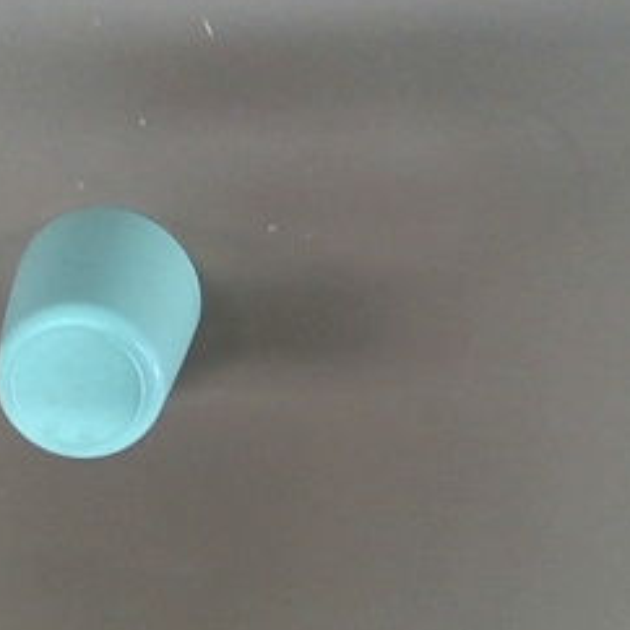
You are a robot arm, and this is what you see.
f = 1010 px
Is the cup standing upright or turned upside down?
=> The cup is turned upside down, with its base facing the camera.
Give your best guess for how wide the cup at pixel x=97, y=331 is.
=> 6.3 centimetres
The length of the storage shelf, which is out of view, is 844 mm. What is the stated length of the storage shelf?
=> The stated length of the storage shelf is 844 mm.
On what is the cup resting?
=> The cup is resting on a plain greyish-brown surface.
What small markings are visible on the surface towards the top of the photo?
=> Small pale specks
